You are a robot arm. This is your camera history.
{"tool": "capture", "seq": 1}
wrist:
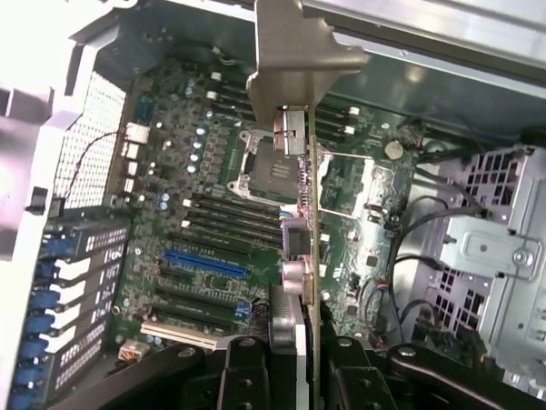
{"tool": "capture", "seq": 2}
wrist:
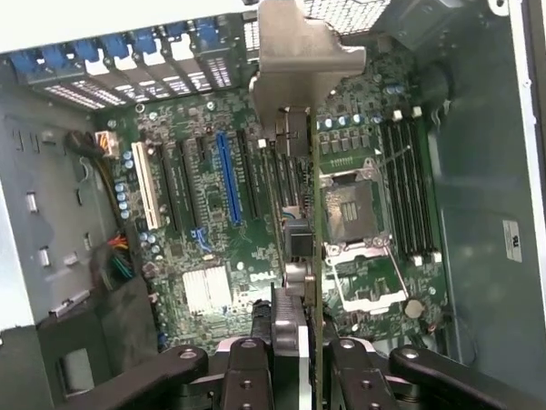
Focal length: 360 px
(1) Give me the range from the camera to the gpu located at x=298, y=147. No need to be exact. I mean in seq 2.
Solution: The depth is 5 inches.
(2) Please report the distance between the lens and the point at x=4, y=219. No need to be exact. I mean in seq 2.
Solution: About 9 inches from the camera.
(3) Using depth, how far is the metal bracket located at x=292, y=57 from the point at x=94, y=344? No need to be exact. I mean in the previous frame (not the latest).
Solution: They're about 15 inches apart.
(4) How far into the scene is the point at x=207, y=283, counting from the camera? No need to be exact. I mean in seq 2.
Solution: Around 14 inches.
